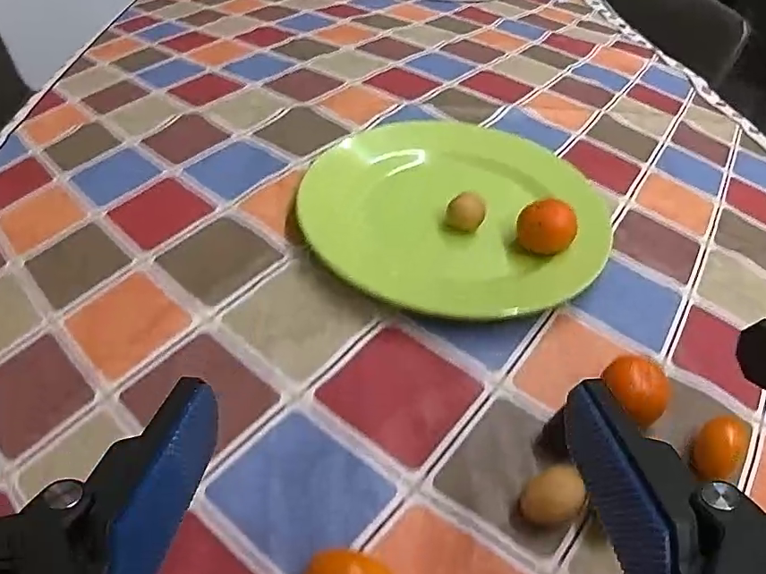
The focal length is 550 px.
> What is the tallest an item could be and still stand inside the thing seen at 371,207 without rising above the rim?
Approximately 0.016 m
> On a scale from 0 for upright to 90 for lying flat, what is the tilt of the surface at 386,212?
Approximately 86°
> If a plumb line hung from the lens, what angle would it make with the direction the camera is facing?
Approximately 45°
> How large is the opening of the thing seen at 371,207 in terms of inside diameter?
Approximately 0.196 m
